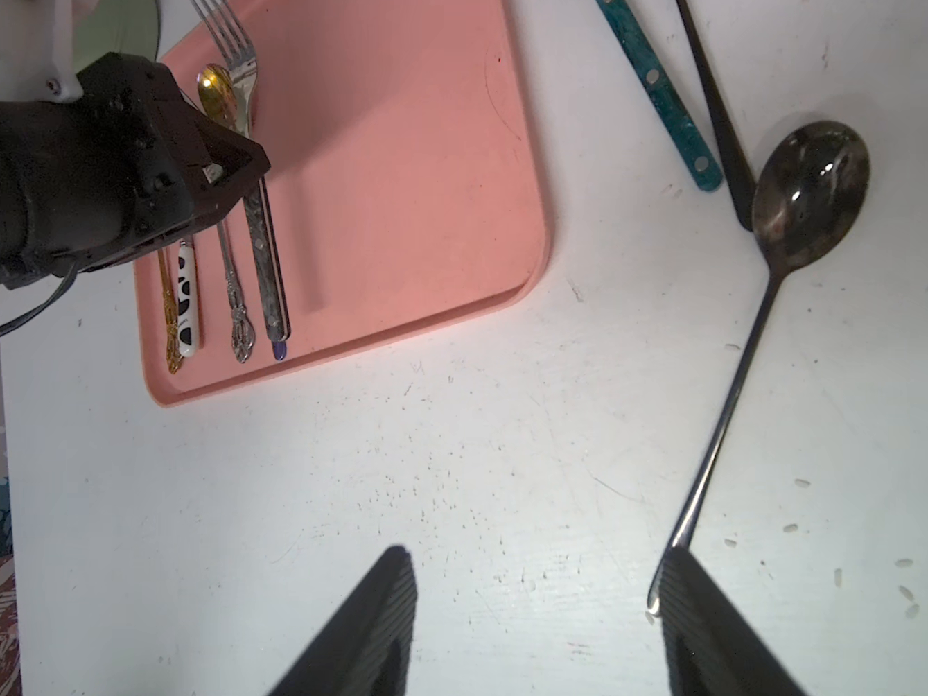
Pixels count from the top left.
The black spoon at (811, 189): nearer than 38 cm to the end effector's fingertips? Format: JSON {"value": true}
